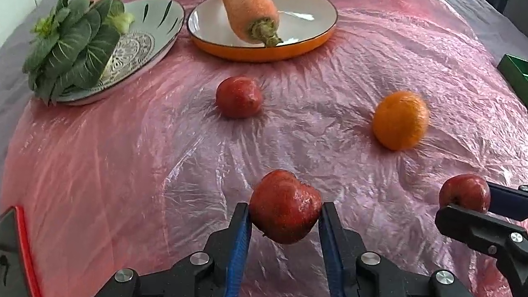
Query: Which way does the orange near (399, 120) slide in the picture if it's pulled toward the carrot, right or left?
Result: left
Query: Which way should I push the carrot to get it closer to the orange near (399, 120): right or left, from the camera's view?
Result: right
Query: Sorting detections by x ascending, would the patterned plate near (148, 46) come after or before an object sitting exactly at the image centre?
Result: before
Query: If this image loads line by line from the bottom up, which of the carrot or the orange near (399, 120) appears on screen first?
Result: the orange
